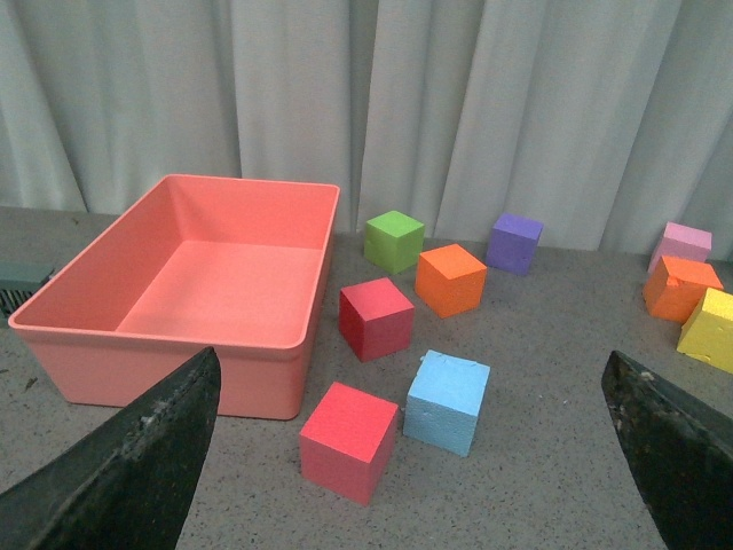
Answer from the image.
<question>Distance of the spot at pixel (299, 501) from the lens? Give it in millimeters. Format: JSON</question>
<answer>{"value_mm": 359}</answer>
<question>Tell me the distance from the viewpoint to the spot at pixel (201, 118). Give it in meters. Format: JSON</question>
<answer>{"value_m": 0.669}</answer>
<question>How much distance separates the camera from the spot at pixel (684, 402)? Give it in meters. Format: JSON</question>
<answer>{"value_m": 0.080}</answer>
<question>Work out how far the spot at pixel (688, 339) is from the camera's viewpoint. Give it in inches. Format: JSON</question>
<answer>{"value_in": 20.7}</answer>
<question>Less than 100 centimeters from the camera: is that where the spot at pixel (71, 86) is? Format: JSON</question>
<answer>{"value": true}</answer>
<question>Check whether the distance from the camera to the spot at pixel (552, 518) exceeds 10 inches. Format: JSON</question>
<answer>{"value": true}</answer>
